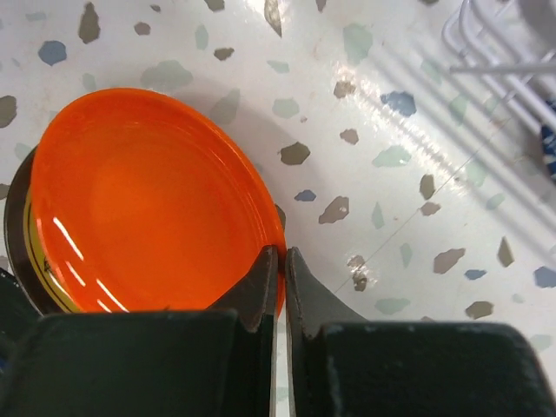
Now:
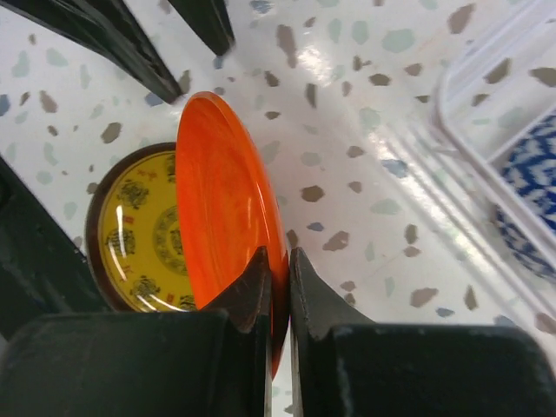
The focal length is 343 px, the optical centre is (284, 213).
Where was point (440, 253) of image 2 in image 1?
[464, 204]
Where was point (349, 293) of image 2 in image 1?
[358, 270]
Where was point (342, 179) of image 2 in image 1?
[331, 129]
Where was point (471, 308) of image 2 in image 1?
[506, 265]
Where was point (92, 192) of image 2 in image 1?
[2, 197]
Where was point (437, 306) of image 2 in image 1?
[465, 268]
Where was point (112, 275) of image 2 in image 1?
[57, 298]
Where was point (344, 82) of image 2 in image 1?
out of view
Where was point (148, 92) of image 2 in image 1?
[42, 42]
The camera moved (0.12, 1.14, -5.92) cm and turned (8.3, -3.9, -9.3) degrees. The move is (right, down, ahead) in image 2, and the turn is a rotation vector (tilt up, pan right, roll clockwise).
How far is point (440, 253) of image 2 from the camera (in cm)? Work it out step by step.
Same point in image 1: (464, 204)
Lens distortion: small
With the camera's turn undone = (464, 204) rotated by (-8.3, 3.9, 9.3) degrees = (492, 287)
Parallax in x = 492 - 440 = 52 px
Pixels from centre = 492 - 284 = 208 px
Depth = (focal length * move right - pixels from centre * move ahead) / parallax = (343 * 0.12 - 208 * (-5.92)) / 52 = (41.16 - (-1231.36)) / 52 = 1272.52 / 52 = 24.5 cm
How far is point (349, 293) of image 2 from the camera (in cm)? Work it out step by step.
Same point in image 1: (358, 270)
Lens distortion: small
With the camera's turn undone = (358, 270) rotated by (-8.3, 3.9, 9.3) degrees = (371, 338)
Parallax in y = 338 - 293 = 45 px
Pixels from centre = 338 - 213 = 125 px
Depth = (focal length * move down - pixels from centre * move ahead) / parallax = (343 * 1.14 - 125 * (-5.92)) / 45 = (391.02 - (-740)) / 45 = 1131.02 / 45 = 25.1 cm
